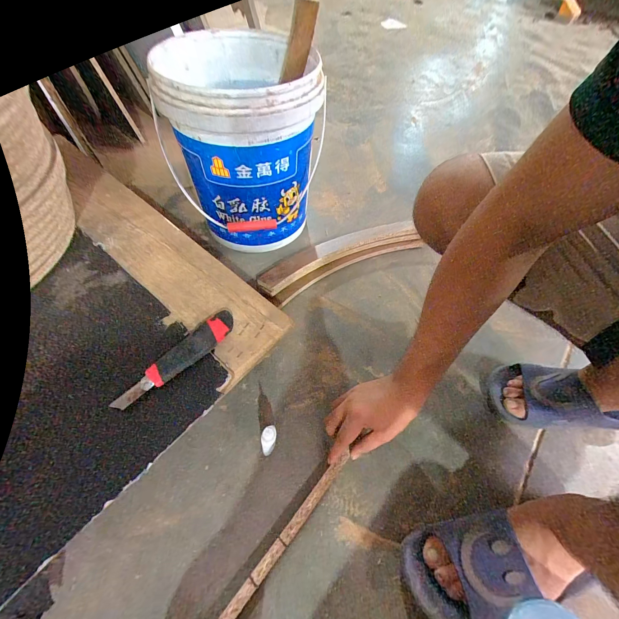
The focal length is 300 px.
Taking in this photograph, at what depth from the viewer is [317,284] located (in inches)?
26.72

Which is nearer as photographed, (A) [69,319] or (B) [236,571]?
(B) [236,571]

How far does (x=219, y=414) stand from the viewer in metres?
0.512

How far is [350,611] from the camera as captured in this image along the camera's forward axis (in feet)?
1.260

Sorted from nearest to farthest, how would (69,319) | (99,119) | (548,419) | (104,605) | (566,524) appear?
(566,524) < (104,605) < (69,319) < (548,419) < (99,119)

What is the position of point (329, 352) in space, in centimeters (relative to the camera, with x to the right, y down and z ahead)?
(3.8, 8.4, 58.4)

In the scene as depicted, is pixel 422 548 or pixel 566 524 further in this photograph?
pixel 422 548

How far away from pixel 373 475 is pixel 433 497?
9.3 centimetres

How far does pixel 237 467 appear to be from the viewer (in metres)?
0.468

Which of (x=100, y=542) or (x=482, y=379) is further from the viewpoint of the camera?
(x=482, y=379)

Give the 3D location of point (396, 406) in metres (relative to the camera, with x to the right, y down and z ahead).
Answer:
(0.123, 0.137, 0.425)

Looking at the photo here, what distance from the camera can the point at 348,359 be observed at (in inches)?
22.77

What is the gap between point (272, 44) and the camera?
0.565m

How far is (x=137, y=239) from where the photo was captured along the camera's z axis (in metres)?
0.552

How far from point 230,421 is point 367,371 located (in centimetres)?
25.7

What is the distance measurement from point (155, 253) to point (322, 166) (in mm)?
545

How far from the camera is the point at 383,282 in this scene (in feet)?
2.283

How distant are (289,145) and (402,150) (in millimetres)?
638

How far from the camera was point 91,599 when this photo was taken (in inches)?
14.67

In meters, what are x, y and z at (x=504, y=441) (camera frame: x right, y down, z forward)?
(0.331, 0.225, 0.512)

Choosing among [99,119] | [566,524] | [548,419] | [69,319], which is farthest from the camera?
[99,119]

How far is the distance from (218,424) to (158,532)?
0.156 m
